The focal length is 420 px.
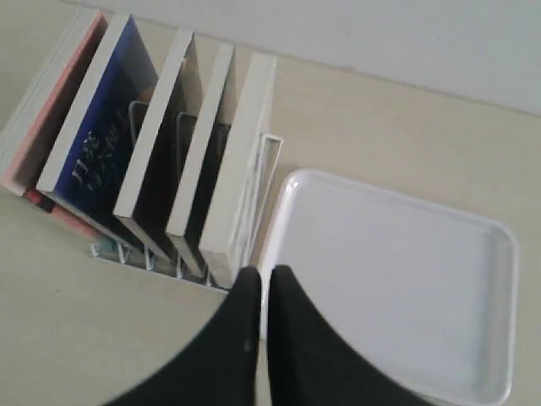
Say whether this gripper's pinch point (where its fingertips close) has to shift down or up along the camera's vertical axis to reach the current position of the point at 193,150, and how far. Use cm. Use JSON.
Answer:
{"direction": "up", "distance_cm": 5.4}

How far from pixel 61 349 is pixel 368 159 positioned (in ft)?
1.26

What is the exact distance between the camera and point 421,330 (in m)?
0.42

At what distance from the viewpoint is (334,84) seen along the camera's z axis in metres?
0.54

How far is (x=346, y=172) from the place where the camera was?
1.612ft

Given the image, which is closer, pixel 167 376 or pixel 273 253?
pixel 167 376

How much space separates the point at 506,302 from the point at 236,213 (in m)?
0.33

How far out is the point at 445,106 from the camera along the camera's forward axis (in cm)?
53.0

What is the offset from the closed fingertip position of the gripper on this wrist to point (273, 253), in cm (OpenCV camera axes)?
(0.5, 4.1, 32.7)

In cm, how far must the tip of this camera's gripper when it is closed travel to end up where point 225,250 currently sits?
13.1

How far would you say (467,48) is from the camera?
0.46m

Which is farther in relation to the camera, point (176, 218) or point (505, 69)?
point (505, 69)

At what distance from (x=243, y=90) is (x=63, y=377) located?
0.33m

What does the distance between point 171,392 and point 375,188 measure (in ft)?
1.45

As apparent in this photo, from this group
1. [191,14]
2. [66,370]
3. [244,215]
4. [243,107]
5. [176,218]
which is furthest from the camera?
[191,14]

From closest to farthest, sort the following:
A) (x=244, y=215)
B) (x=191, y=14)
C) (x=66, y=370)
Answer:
(x=244, y=215), (x=66, y=370), (x=191, y=14)

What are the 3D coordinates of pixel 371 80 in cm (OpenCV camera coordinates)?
(13.3, -13.7, 54.4)

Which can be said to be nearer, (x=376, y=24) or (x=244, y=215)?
(x=244, y=215)

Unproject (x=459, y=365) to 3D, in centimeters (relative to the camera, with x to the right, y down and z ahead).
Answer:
(18.6, 17.6, 41.2)

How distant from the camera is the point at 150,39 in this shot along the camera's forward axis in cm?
56.0

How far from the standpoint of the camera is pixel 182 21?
21.69 inches

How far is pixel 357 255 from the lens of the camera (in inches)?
17.70

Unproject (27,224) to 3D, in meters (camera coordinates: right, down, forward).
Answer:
(-0.262, 0.042, 0.456)

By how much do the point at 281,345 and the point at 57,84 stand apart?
0.871 ft

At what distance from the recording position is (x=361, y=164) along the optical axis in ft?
1.63

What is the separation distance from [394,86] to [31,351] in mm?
505

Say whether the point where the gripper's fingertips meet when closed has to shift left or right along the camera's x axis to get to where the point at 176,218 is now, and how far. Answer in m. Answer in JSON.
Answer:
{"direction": "left", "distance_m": 0.055}
